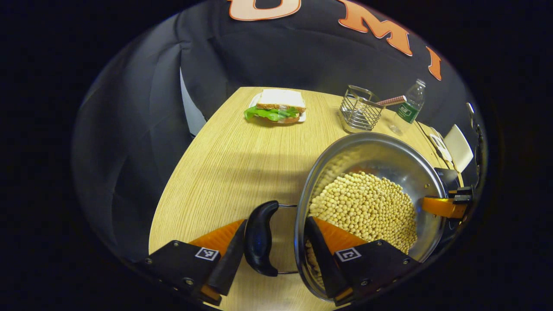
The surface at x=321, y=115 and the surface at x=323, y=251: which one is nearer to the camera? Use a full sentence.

For the surface at x=321, y=115 versus the surface at x=323, y=251, closer to the camera is the surface at x=323, y=251.

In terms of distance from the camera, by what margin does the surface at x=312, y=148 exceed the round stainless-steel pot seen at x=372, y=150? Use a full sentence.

The distance from the camera to the surface at x=312, y=148 exceeds that to the round stainless-steel pot seen at x=372, y=150 by 3.3 inches.

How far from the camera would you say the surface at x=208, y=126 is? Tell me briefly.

The surface at x=208, y=126 is at a depth of 11.6 inches.

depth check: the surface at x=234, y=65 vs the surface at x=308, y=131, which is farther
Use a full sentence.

Of the pair the surface at x=234, y=65 and the surface at x=308, y=131, the one farther out is the surface at x=234, y=65.

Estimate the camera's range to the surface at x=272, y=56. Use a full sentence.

Seen from the camera, the surface at x=272, y=56 lies at a depth of 15.3 inches.

